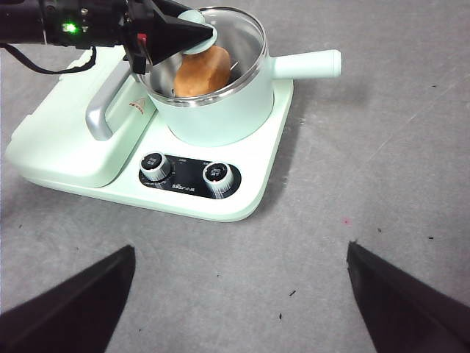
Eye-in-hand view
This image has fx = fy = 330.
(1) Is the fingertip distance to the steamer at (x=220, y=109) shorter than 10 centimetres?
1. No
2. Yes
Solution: 1
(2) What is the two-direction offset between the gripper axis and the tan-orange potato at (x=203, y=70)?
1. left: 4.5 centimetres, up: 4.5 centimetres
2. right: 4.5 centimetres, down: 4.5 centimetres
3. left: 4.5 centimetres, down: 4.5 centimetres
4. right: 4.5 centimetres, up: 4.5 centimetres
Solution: 1
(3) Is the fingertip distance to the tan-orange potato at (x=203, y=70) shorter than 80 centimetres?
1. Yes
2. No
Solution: 1
